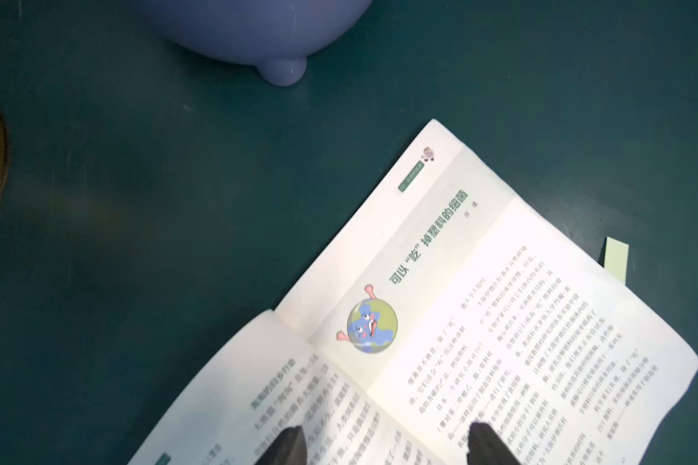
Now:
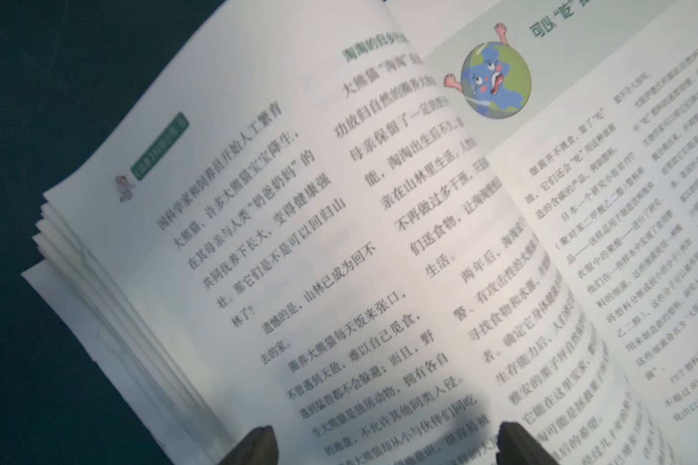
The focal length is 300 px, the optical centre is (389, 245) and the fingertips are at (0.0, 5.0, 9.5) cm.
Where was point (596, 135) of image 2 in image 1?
[451, 340]
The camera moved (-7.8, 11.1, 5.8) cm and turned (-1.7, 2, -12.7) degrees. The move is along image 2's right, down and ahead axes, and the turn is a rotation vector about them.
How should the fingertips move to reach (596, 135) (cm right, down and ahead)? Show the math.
Match in image 1: (451, 340)
Lens distortion: small
Without the rotation = (451, 340) rotated by (1.7, -2, 12.7) degrees = (419, 340)
Disparity in y = 340 - 135 = 205 px
Pixels from centre = 340 - 245 = 95 px
Depth = (focal length * move down - pixels from centre * move ahead) / disparity = (300 * 11.1 - 95 * 5.8) / 205 = (3330 - 551) / 205 = 2779 / 205 = 13.6 cm
Right of the camera: about 9.4 cm
Down from the camera: about -4.7 cm
Offset = (right, down, depth) - fingertips = (9.4, -4.7, 13.6) - (0.0, 5.0, 9.5) = (9.4, -9.7, 4.1) cm
Between the fingers? no
